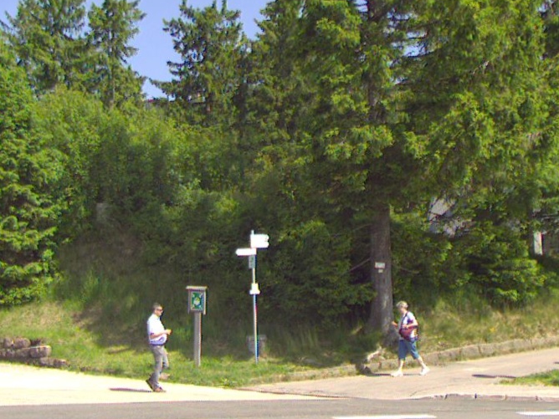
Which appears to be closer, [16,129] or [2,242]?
[2,242]

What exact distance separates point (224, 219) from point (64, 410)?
16.9 metres

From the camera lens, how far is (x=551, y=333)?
23.8m

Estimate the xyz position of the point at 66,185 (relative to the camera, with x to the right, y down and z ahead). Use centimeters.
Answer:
(-787, -87, 2986)

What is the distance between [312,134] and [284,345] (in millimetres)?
5186

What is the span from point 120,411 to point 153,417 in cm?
88

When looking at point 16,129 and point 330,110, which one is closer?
point 330,110

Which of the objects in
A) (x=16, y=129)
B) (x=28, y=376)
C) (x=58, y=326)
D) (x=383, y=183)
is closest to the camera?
(x=28, y=376)

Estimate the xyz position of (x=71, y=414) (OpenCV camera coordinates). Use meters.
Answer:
(-2.55, 2.41, 9.75)

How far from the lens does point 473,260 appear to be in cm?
2544

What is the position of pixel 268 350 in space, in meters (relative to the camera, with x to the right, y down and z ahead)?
(-0.31, 3.45, 20.90)

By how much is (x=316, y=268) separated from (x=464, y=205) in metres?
5.78

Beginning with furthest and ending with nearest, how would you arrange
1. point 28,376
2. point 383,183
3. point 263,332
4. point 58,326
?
point 58,326 → point 263,332 → point 383,183 → point 28,376

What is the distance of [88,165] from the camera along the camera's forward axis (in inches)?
1117

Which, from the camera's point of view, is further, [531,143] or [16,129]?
[16,129]

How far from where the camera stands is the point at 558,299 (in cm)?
2476

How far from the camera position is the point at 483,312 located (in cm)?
2351

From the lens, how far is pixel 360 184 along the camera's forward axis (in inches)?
924

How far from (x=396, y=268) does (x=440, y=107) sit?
16.3ft

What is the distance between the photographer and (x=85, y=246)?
26870 mm

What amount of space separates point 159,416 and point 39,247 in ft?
57.9

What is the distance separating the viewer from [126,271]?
25.6m

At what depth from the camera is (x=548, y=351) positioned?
68.2 feet
